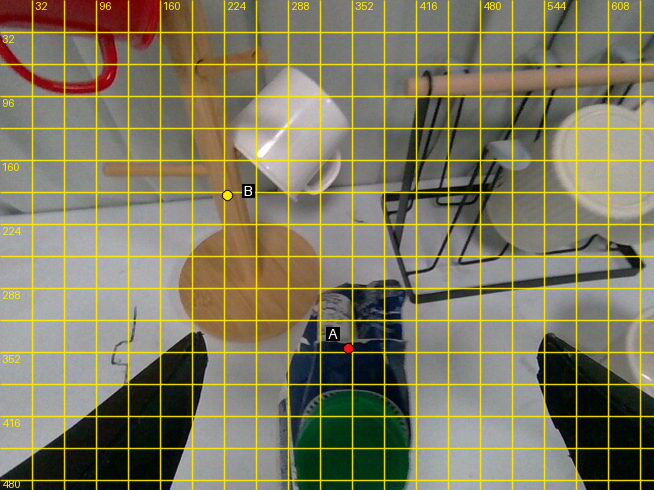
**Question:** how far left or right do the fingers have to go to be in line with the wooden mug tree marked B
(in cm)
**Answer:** That's 7.6 centimeters left.

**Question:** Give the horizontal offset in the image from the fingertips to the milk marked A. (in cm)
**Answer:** It comes to 0.3 centimeters left.

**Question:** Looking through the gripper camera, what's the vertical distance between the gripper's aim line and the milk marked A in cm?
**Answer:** Around 1.2 centimeters down, I think.

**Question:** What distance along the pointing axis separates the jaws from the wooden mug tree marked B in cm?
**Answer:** 18.0 centimeters.

